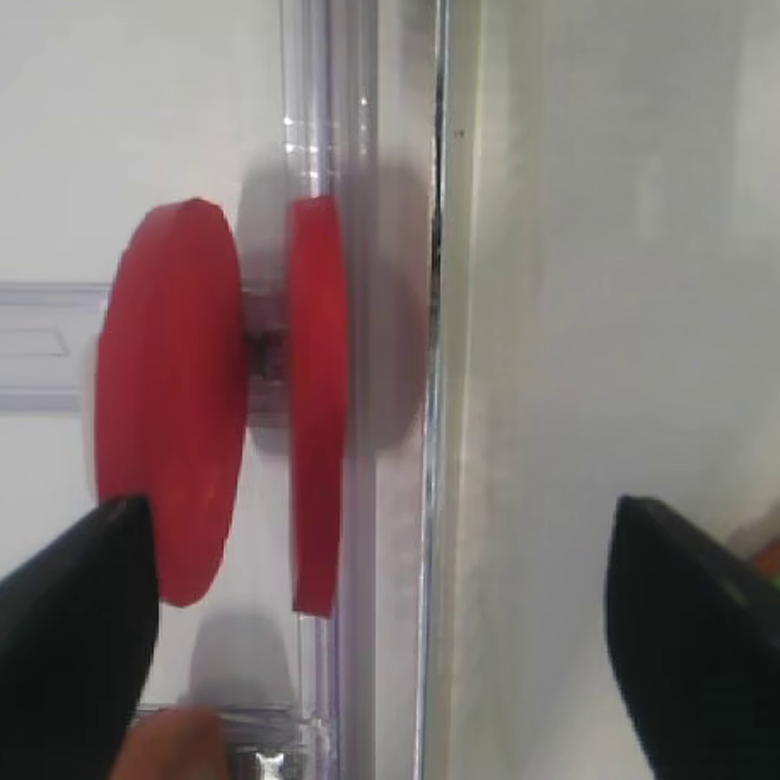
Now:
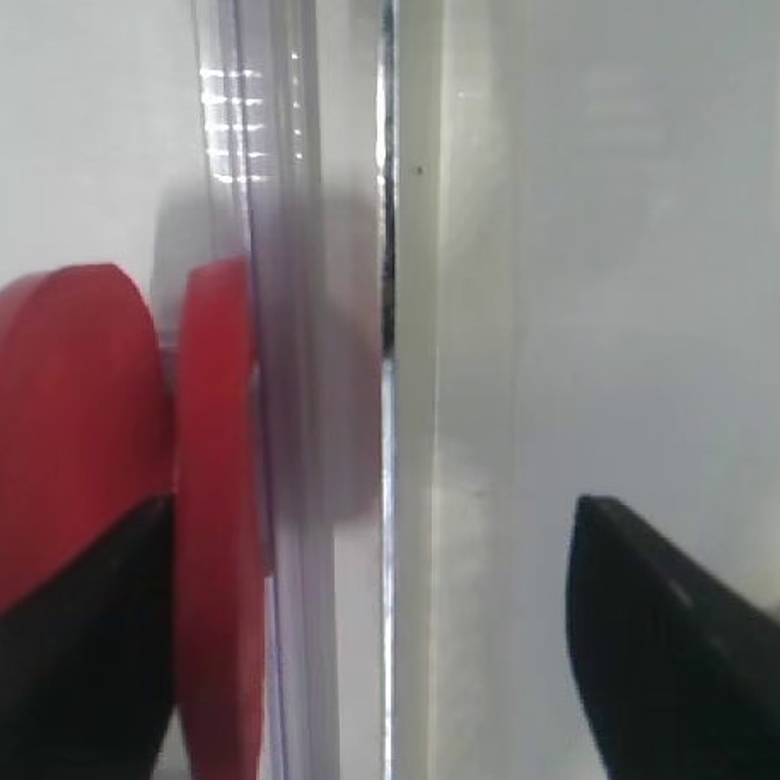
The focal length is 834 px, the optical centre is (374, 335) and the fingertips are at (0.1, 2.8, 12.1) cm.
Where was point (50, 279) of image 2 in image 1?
[184, 207]
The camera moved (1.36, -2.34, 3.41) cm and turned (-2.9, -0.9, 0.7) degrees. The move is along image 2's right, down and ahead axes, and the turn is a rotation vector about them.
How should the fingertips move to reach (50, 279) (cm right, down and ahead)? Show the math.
Match in image 1: (184, 207)
Lens distortion: small
Without the rotation = (184, 207) rotated by (2.9, 0.9, -0.7) degrees = (194, 166)
Disparity in x = 194 - 50 = 144 px
Pixels from centre = 194 - 374 = -180 px
Depth = (focal length * move right - pixels from centre * move ahead) / disparity = (834 * 1.36 - (-180) * 3.41) / 144 = (1134.24 - (-613.8)) / 144 = 1748.04 / 144 = 12.1 cm
Right of the camera = (x - centre x) * depth / focal length = (50 - 374) * 12.1 / 834 = -4.7 cm
Down from the camera = (y - centre y) * depth / focal length = (279 - 335) * 12.1 / 834 = -0.8 cm
From the fingertips = (right, down, depth) - fingertips = (-4.7, -0.8, 12.1) - (0.1, 2.8, 12.1) = (-4.8, -3.6, 0.0) cm
Between the fingers? no
